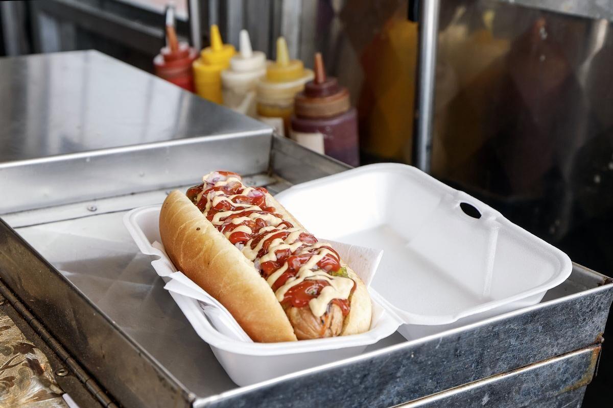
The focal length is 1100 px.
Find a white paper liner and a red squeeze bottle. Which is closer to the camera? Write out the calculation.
White paper liner: at (223, 316), depth ≈ 80.4 cm
Red squeeze bottle: at (325, 117), depth ≈ 126.6 cm
Depths: 80.4 < 126.6
Closer: white paper liner
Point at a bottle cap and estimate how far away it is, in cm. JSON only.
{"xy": [322, 95], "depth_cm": 126.0}
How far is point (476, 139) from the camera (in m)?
1.421
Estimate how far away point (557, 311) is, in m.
0.844
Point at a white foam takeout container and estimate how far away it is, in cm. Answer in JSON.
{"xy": [409, 270], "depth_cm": 95.3}
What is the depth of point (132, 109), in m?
1.200
